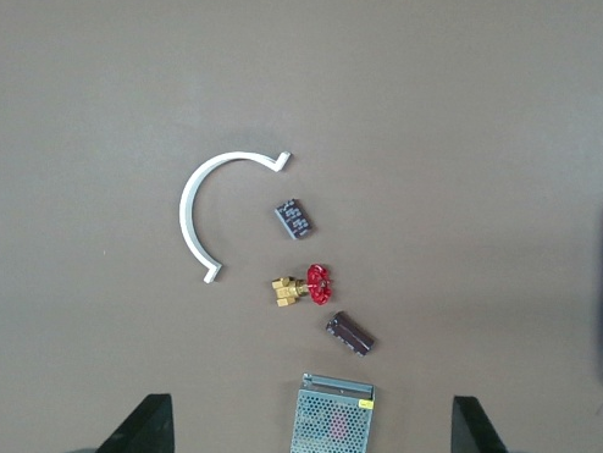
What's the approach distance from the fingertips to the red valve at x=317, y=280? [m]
0.43 m
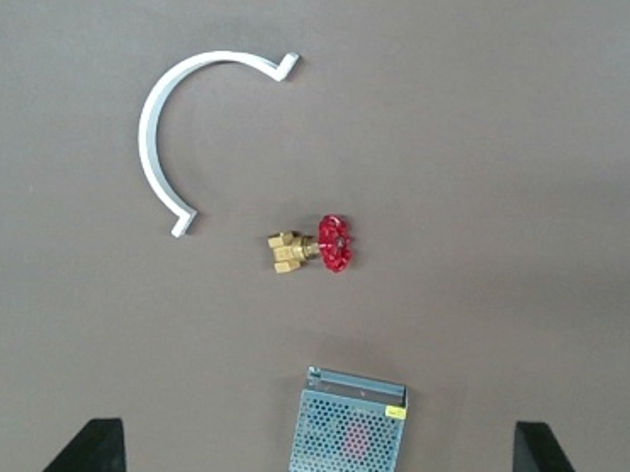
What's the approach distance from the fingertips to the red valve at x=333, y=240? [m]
0.42 m
